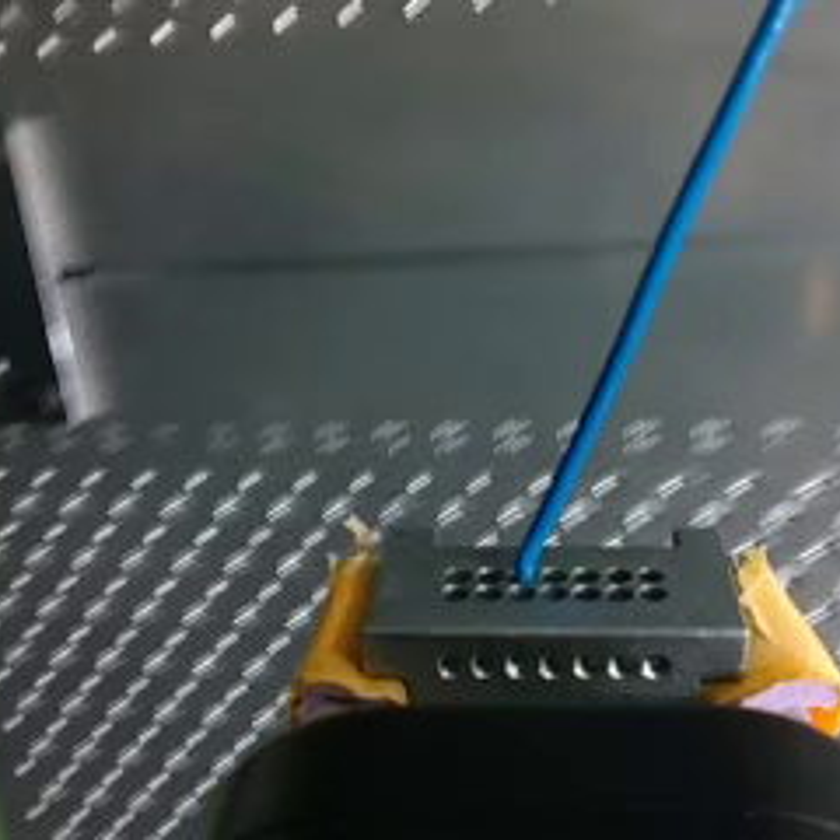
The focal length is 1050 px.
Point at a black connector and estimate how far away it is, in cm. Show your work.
Location: (558, 607)
Endpoints: (366, 613), (740, 617)
Size in pixels = √((740 - 366)² + (617 - 613)²) = 374 px
True size ≈ 4.1 cm
Depth = focal length × true size / size in pixels = 1050 × 4.1 / 374 = 11.5 cm
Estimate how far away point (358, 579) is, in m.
0.130
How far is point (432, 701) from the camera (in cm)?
11.7
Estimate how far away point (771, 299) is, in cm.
28.7
